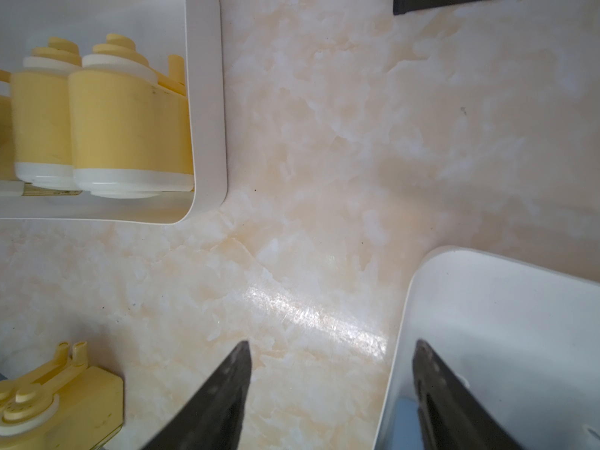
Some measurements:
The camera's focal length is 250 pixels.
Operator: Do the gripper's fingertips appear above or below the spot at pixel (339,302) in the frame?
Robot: The gripper's fingertips appear below the spot at pixel (339,302) in the frame.
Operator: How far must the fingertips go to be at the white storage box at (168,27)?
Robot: Estimated at 279 millimeters.
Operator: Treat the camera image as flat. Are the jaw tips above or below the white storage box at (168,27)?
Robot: In the camera image, the jaw tips are below the white storage box at (168,27).
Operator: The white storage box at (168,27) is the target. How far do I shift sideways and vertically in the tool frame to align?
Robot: Move 145 millimeters to the left and 128 millimeters up.
